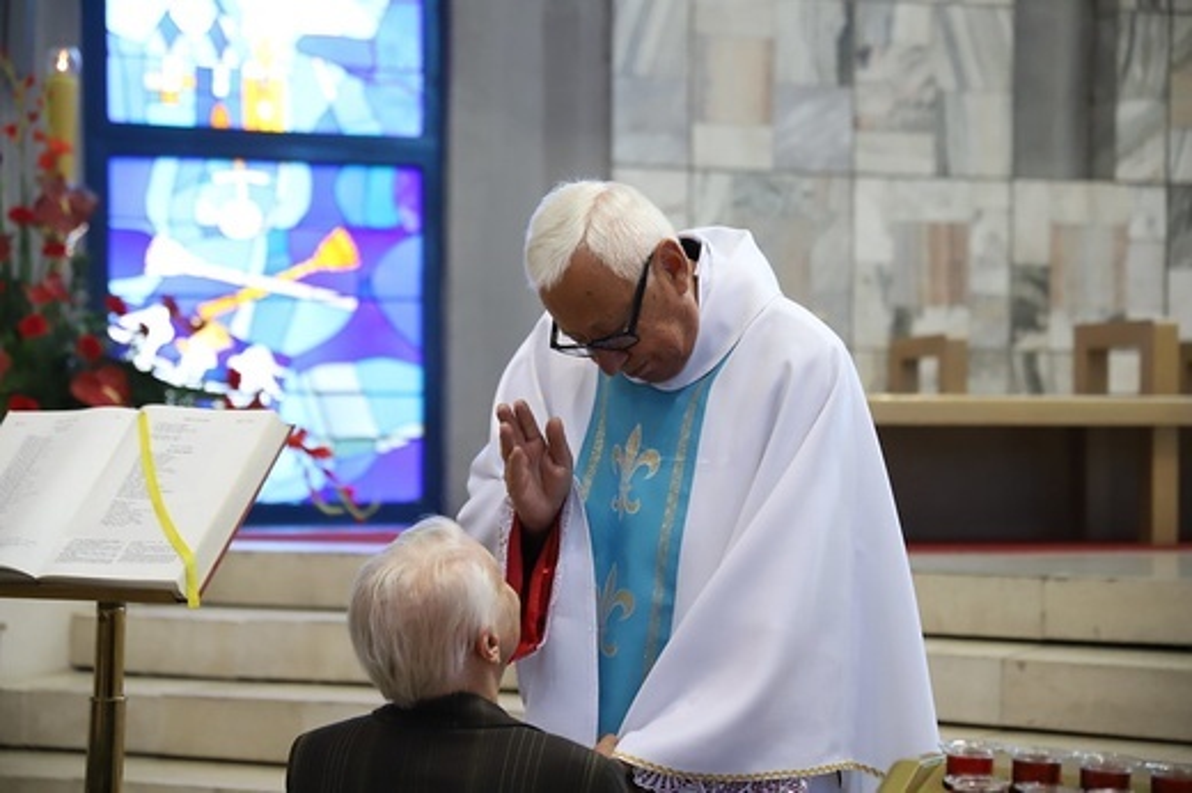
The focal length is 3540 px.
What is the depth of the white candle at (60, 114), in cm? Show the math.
Edge pixels: (68, 47), (67, 181)
Actual size ≈ 38.9 cm
Apparent size = √((68 − 67)² + (181 − 47)²) = 134 px
Depth = focal length × actual size / apparent size = 3540 × 38.9 / 134 = 1027.7 cm
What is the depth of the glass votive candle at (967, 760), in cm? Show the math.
Edge pixels: (946, 758), (994, 758)
Actual size ≈ 5.3 cm
Apparent size = 994 − 946 = 48 px
Depth = focal length × actual size / apparent size = 3540 × 5.3 / 48 = 390.9 cm
